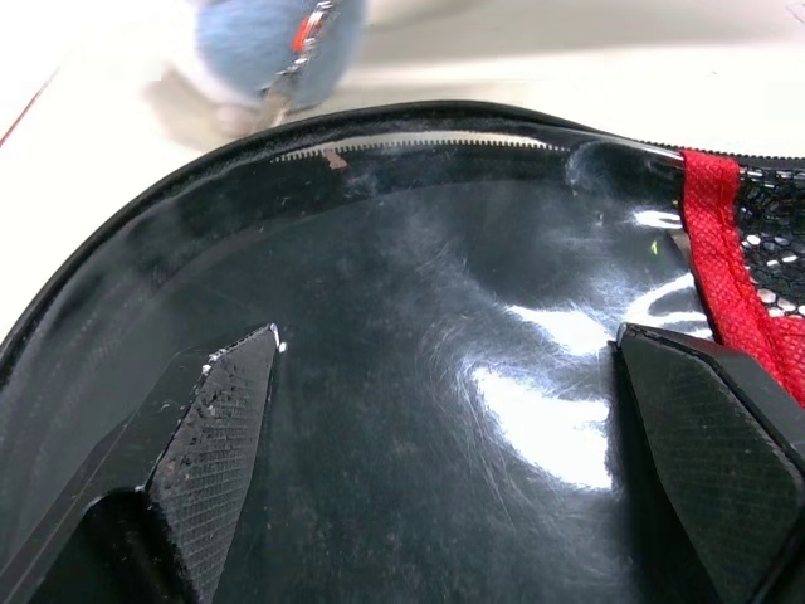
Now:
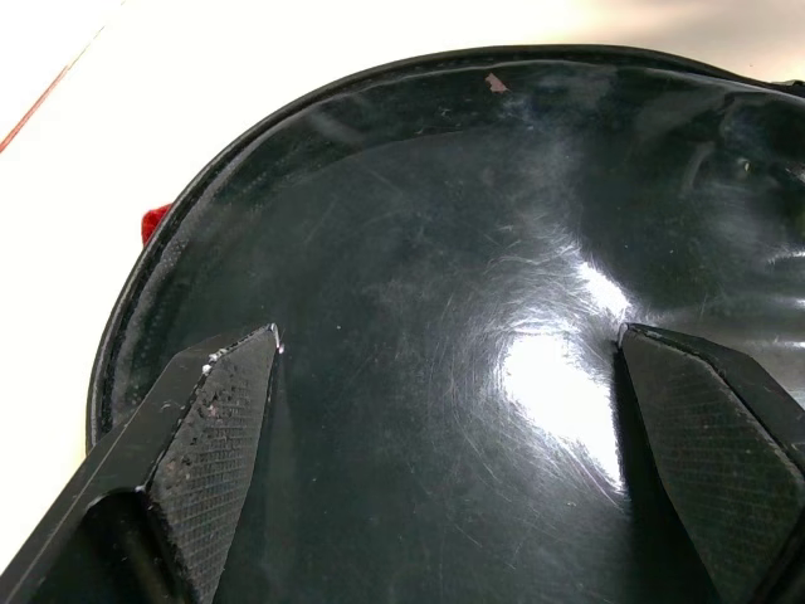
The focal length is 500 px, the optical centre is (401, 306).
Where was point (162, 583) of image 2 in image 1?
on the gripper
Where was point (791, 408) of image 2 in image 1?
on the gripper
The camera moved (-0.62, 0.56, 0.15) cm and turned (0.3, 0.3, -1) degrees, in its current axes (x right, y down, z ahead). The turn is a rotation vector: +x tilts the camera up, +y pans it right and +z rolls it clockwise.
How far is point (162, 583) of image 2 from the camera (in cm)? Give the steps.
In image 1: it moves with the camera, so can't triangulate
Estimated depth ≈ 6.1 cm
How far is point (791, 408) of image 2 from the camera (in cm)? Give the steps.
In image 1: it moves with the camera, so can't triangulate
Estimated depth ≈ 6.4 cm
